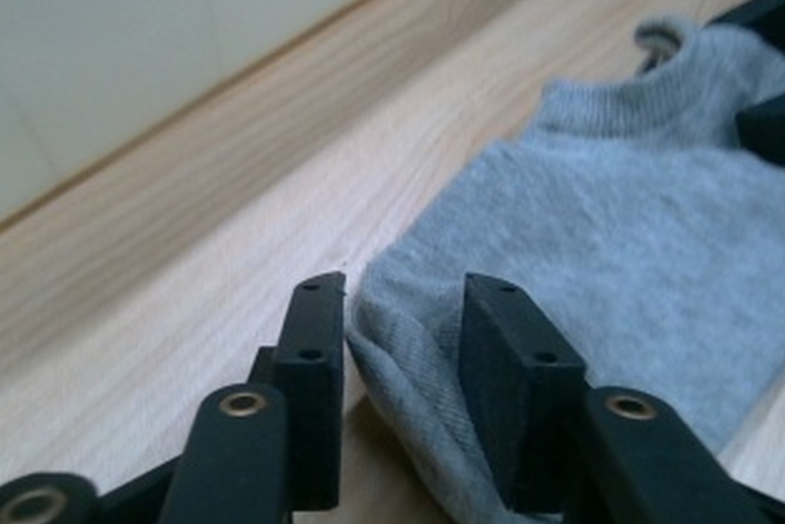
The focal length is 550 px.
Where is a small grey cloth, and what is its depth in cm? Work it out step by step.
Location: (680, 246)
Endpoints: (487, 150), (743, 415)
Size in pixels = √((743 - 487)² + (415 - 150)²) = 368 px
Actual size ≈ 7.2 cm
Depth = focal length × actual size / size in pixels = 550 × 7.2 / 368 = 10.8 cm
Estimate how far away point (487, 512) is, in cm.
8.5
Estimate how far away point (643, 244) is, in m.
0.116
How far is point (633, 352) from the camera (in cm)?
10.0
